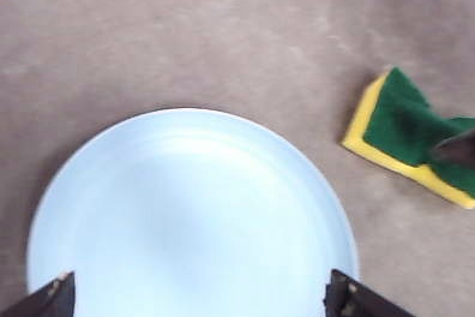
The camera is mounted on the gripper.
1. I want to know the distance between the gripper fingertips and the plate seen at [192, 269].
My estimate: 222 millimeters.
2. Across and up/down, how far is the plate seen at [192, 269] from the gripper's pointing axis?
Move the gripper 6 millimeters left and 106 millimeters down.
